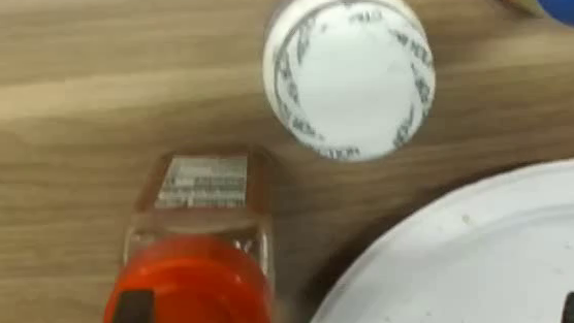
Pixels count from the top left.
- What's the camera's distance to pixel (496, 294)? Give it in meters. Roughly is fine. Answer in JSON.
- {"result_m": 0.30}
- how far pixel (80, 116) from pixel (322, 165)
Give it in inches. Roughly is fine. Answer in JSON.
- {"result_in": 4}
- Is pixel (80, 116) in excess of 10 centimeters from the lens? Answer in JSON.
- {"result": true}
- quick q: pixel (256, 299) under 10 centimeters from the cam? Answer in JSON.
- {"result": false}
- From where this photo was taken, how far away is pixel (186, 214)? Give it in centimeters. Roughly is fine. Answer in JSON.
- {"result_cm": 21}
